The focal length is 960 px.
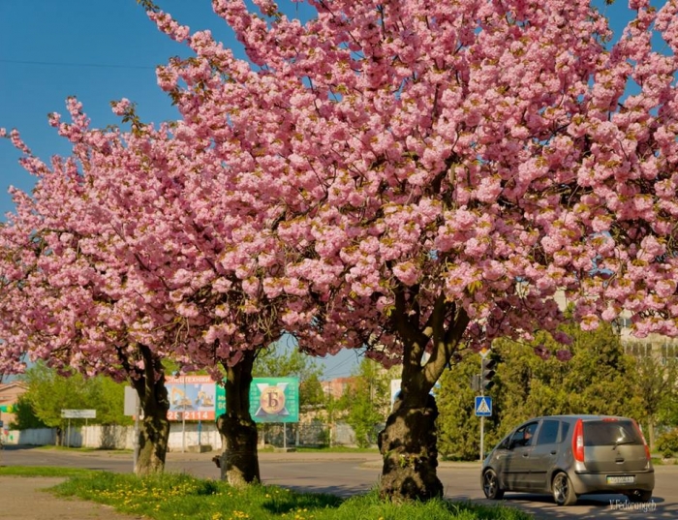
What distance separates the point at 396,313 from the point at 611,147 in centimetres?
371

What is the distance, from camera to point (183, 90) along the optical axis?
40.9 feet

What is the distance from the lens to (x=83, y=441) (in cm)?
7981

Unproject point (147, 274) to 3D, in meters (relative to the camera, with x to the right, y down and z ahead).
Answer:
(-2.71, 0.21, 13.59)

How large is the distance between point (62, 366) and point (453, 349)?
11362 mm

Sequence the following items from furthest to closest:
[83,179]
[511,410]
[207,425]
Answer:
[207,425] → [511,410] → [83,179]

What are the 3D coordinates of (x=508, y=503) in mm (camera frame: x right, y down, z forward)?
(3276, 4686, 18516)

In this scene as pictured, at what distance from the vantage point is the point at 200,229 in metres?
13.2

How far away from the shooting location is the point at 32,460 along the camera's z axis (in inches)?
1976

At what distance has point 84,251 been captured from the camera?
15930 mm

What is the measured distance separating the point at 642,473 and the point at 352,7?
10700 mm

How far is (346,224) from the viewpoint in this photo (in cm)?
966

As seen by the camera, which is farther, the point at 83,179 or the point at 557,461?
the point at 83,179

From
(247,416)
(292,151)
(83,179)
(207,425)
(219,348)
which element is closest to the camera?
(292,151)

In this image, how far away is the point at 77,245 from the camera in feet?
58.1

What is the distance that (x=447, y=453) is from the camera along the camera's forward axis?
4188 centimetres

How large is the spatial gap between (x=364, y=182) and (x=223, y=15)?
4.17 m

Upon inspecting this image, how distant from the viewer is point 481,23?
35.6 ft

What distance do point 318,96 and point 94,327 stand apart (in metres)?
7.32

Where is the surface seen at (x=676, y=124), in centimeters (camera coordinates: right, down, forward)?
(334, -134, 951)

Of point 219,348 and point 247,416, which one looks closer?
point 219,348

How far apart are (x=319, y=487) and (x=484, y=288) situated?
16853 millimetres

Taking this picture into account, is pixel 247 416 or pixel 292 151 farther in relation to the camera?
pixel 247 416
